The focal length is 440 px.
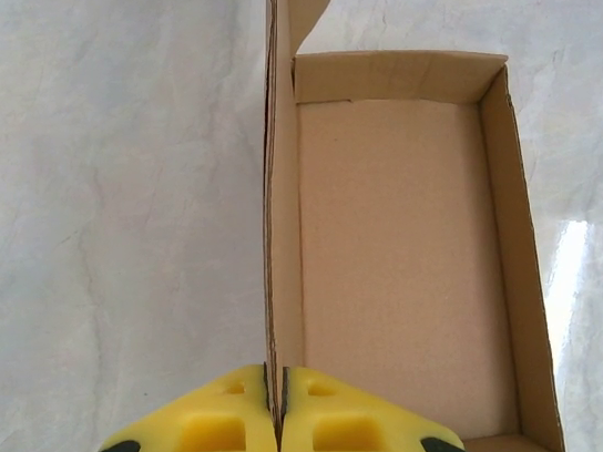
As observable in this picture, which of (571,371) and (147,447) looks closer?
(147,447)

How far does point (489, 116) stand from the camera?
34.6cm

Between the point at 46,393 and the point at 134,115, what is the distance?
25.3 cm

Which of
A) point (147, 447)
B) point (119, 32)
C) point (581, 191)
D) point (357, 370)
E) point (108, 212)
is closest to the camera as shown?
point (147, 447)

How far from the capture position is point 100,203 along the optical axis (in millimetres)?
378

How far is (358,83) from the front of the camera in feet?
1.12

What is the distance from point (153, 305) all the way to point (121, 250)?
0.06 m

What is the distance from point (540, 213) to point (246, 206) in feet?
0.76

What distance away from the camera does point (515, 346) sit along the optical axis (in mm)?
315

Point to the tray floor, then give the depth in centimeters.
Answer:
(404, 249), 33.5 centimeters

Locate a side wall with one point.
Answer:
(282, 183)

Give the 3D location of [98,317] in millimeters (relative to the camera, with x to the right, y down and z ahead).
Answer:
(-171, 77, 355)

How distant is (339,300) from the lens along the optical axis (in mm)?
326

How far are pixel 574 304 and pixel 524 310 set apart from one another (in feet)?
0.17

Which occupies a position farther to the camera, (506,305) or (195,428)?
(506,305)

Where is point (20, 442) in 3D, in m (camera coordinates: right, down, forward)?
(-0.228, 0.176, 0.336)

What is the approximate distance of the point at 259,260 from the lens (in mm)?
354

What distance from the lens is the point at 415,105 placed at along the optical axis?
0.36 meters

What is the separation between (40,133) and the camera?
1.312 feet
